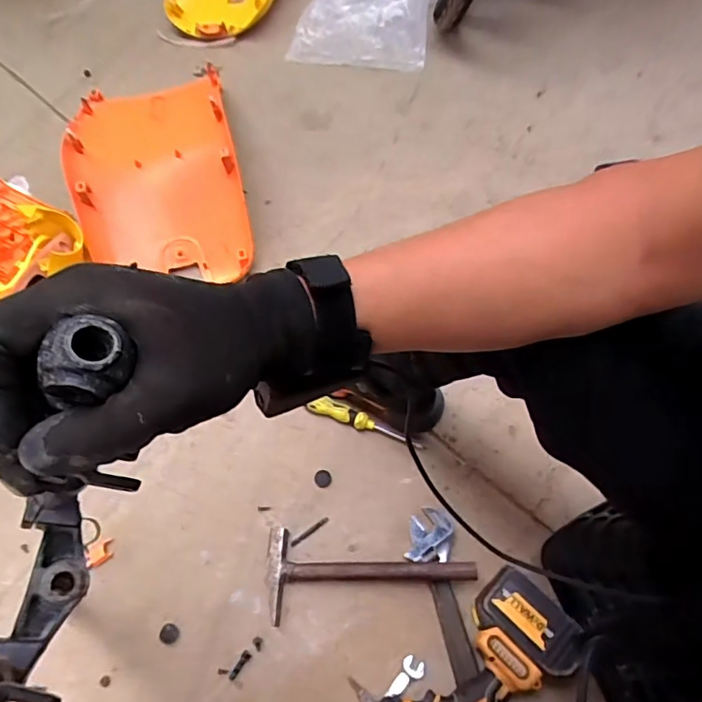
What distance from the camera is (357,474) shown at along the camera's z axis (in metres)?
0.78

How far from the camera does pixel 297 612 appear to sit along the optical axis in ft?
2.27

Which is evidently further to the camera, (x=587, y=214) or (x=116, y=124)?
(x=116, y=124)

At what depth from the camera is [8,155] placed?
1242mm

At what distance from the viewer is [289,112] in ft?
3.96

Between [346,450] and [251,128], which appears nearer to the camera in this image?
[346,450]

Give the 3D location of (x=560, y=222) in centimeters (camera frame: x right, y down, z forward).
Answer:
(11.4, -7.0, 28.5)

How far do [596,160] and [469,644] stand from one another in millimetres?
946

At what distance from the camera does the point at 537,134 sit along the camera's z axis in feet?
3.69

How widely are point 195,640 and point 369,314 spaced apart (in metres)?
0.62

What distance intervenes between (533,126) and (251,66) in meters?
0.71

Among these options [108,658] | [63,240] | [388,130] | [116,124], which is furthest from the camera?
[388,130]

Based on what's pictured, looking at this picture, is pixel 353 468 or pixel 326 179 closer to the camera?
pixel 353 468

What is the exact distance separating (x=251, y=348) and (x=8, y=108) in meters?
1.51

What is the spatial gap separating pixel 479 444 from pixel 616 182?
0.56 m

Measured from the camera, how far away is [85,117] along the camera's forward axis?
1.10m

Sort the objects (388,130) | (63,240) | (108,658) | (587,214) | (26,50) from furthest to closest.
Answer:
(26,50) → (388,130) → (63,240) → (108,658) → (587,214)

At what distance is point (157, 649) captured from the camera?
0.68 metres

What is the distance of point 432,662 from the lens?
0.66 metres

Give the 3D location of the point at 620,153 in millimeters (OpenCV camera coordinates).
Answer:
(549, -402, 1064)

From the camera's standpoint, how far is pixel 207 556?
739 millimetres

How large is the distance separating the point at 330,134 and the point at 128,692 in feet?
3.57

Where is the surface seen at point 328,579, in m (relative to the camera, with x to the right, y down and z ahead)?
(-0.029, 0.306, 0.697)
